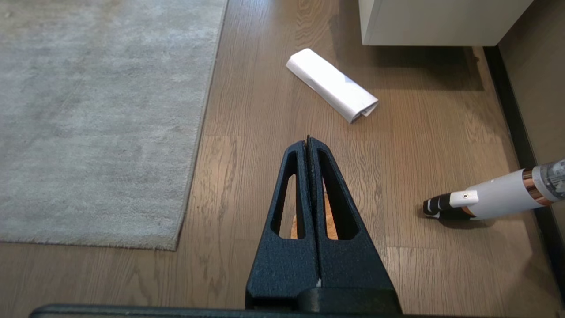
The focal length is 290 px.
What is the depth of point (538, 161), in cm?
70.6
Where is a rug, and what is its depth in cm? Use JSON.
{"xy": [107, 61], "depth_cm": 98.1}
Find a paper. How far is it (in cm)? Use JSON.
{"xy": [352, 100], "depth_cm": 83.8}
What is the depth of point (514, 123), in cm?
78.8
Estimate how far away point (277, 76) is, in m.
0.932
